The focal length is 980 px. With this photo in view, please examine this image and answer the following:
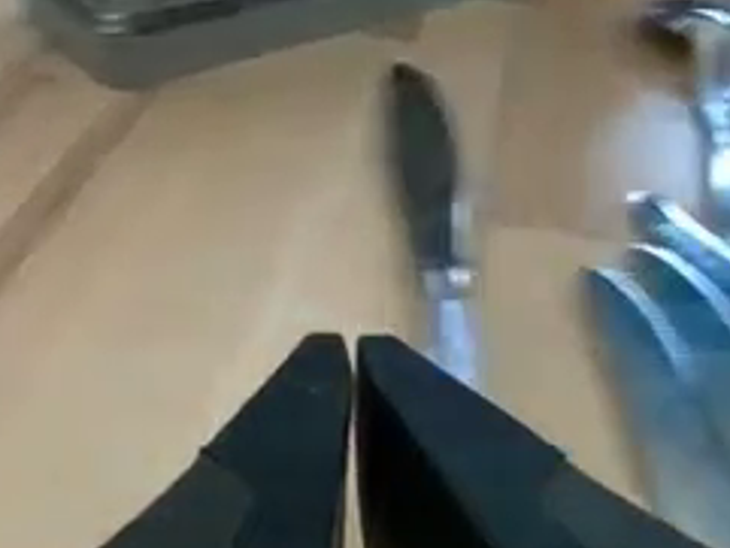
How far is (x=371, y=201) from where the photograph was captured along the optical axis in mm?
309

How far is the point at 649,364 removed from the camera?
0.261 m

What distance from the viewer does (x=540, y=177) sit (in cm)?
33.0

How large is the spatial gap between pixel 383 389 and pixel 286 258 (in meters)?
0.194

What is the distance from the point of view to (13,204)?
0.288 meters

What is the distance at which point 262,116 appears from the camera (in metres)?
0.344

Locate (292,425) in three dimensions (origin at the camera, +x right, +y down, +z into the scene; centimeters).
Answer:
(-0.6, 1.2, 8.2)

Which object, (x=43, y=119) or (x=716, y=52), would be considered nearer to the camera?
(x=43, y=119)

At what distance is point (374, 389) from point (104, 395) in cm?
15.7

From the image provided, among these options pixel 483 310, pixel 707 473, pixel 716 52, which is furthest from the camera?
pixel 716 52

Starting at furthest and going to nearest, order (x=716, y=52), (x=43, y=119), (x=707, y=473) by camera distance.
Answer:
(x=716, y=52) → (x=43, y=119) → (x=707, y=473)

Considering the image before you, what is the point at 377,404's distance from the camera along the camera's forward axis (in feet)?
0.290

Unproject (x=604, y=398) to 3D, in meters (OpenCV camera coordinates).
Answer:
(0.058, 0.030, 0.253)

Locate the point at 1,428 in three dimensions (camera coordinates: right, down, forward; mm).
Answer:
(-85, 36, 221)

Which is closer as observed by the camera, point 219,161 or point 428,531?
point 428,531

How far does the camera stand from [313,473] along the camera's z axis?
73 millimetres

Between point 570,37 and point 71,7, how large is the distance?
0.206 m

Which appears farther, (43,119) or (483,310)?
(43,119)

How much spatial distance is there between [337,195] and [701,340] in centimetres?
11.3

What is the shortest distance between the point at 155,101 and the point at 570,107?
152mm

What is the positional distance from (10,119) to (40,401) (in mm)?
136

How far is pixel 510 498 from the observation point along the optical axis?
0.071m

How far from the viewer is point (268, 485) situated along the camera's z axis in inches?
2.78
